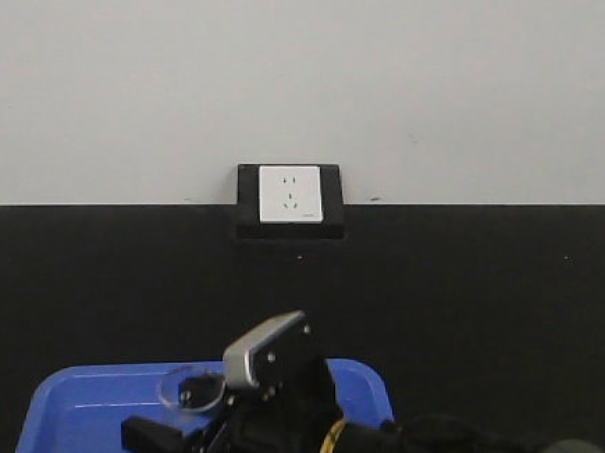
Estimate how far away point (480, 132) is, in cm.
96.7
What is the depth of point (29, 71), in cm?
92.0
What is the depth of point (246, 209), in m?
0.940
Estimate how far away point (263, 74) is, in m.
0.928
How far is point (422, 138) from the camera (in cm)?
96.5
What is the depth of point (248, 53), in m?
0.915
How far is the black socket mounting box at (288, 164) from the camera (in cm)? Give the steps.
Edges: (237, 166), (338, 163)
True size ≈ 14.5 cm
Size in the image = √((338 - 237)² + (166 - 163)²) = 101 px
Focal length ≈ 680 px
Distance = focal length · true size / size in the image = 680 · 14.5 / 101 = 97.6 cm
